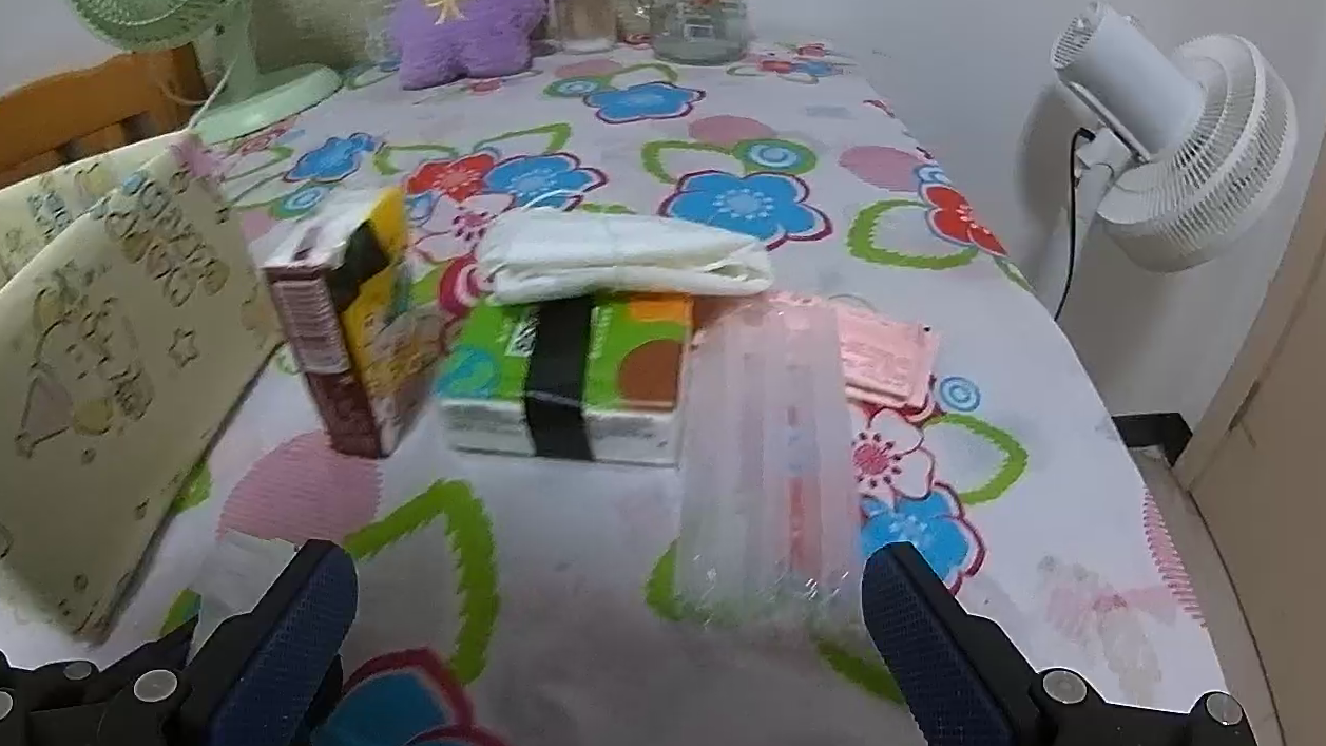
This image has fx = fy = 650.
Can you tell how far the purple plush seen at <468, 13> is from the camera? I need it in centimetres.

47.8 cm.

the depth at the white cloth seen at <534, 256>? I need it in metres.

0.187 m.

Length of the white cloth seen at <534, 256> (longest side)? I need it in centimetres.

8.8 cm.

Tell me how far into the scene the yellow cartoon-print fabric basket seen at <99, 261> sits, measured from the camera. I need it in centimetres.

14.6 cm.

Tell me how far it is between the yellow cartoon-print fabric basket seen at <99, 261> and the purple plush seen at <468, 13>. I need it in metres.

0.427 m.

